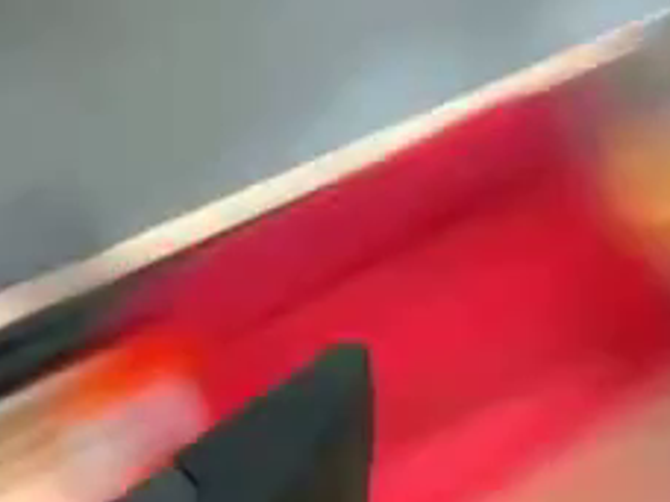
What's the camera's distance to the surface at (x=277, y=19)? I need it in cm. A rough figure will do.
156
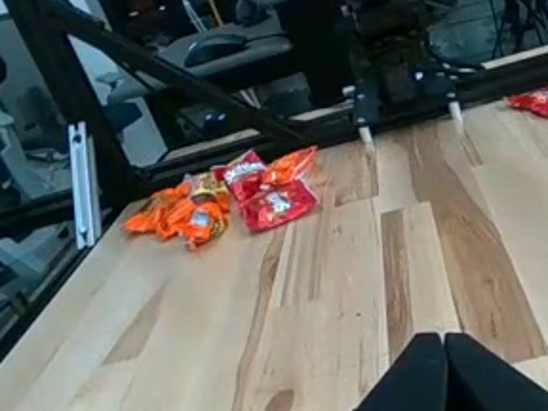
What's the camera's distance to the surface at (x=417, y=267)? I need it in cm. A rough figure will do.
43
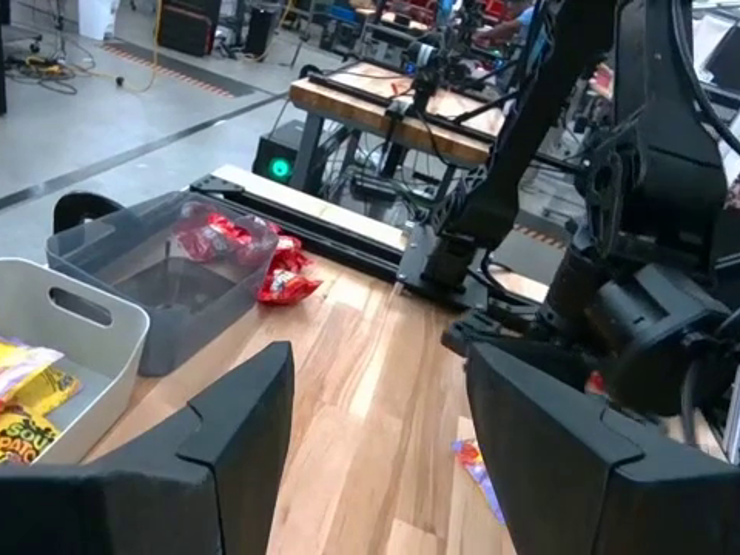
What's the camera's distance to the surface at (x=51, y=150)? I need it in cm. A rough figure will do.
259
